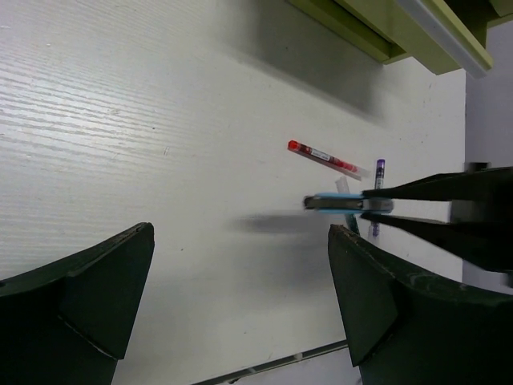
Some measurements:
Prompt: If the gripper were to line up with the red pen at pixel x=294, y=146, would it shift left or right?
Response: right

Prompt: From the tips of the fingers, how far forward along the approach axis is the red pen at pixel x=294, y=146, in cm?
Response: 18.1 cm

